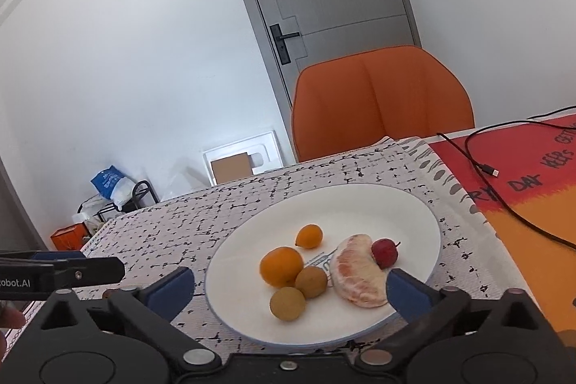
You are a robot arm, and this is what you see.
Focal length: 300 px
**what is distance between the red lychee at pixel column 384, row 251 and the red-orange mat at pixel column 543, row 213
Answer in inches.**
Around 7.5 in.

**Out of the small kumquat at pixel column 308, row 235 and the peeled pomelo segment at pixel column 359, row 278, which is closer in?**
The peeled pomelo segment.

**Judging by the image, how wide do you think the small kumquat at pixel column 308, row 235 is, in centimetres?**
Around 2.5 cm.

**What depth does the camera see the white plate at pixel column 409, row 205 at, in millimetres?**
Around 266 mm.

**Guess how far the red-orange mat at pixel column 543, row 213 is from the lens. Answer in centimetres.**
Around 23.3 cm.

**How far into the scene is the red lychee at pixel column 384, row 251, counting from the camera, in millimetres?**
Around 239 mm.

